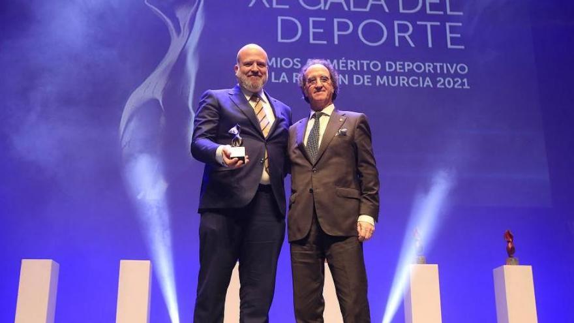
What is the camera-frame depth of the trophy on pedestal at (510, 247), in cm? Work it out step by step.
Edges: (509, 230), (511, 265)
Real size across the view ≈ 22.4 cm
Apparent size = √((511 - 509)² + (265 - 230)²) = 35 px
Focal length ≈ 640 px
Depth = focal length × real size / apparent size = 640 × 22.4 / 35 = 409.6 cm
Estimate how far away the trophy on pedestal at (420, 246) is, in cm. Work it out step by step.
Edges: (418, 228), (420, 264)
Real size across the view ≈ 23.6 cm
Apparent size = √((420 - 418)² + (264 - 228)²) = 36 px
Depth = focal length × real size / apparent size = 640 × 23.6 / 36 = 419.6 cm
